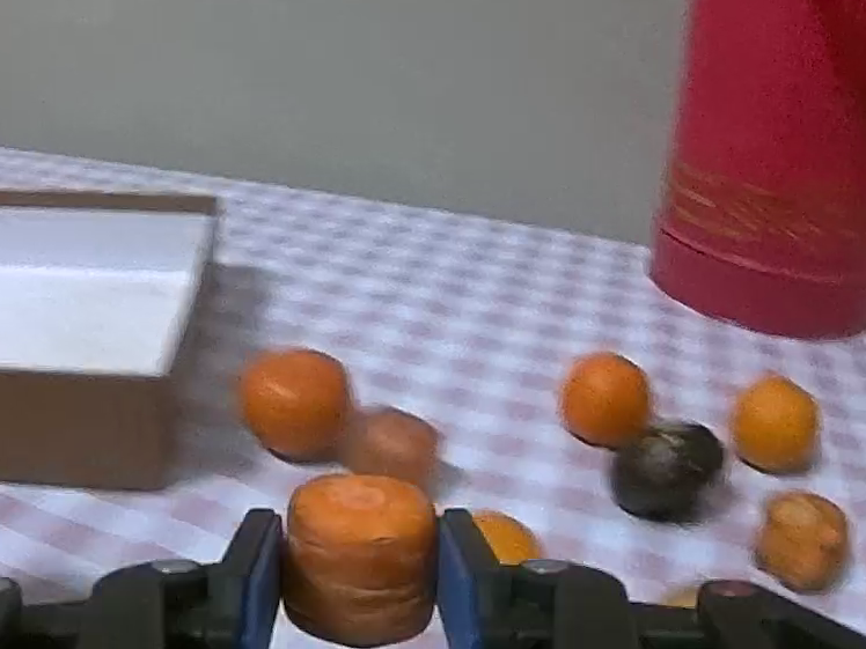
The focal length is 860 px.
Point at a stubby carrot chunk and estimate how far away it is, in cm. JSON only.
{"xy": [360, 557], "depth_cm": 12.6}
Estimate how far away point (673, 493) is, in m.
0.27
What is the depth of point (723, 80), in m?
0.43
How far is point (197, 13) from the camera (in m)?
0.66
